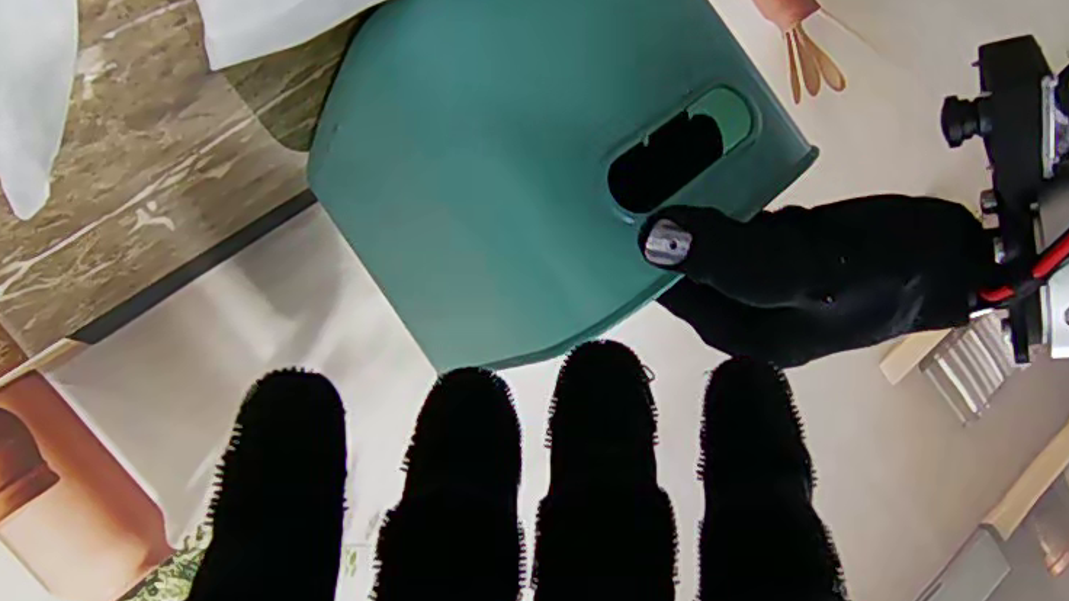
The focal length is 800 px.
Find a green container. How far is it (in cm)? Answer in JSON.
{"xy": [514, 74], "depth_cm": 29.4}
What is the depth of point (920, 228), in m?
0.288
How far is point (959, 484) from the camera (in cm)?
80.8
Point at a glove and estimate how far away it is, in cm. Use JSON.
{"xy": [818, 280], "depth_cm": 27.4}
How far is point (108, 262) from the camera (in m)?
0.389
